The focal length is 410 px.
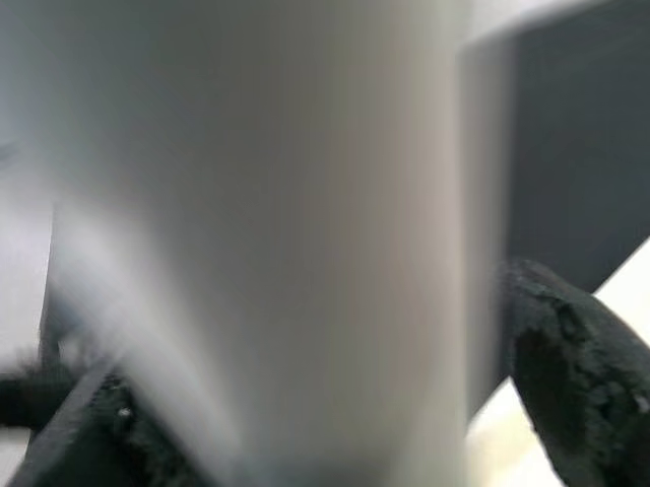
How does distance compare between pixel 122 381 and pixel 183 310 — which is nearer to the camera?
pixel 183 310

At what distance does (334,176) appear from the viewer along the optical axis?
7.4 centimetres

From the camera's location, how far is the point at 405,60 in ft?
0.245

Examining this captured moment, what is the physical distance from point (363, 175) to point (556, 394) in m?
0.052

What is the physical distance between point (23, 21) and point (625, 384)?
12.8cm

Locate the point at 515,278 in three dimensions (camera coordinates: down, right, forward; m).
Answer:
(0.008, 0.040, 0.087)

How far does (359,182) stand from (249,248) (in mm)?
36

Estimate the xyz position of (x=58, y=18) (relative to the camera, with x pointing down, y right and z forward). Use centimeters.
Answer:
(-4.0, -4.9, 7.6)

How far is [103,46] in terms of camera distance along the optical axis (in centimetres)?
6.4

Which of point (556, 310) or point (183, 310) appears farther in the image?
point (556, 310)

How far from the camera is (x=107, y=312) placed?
8.2 centimetres

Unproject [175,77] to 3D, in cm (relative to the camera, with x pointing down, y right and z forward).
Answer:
(-1.8, -1.7, 4.7)

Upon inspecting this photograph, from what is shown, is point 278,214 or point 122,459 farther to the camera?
point 122,459

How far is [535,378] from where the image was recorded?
0.255ft

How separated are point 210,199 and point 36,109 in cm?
7.7

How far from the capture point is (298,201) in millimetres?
69

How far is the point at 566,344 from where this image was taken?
0.072 meters

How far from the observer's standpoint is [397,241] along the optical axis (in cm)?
7.5

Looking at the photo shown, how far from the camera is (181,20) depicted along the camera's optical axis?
0.047 meters
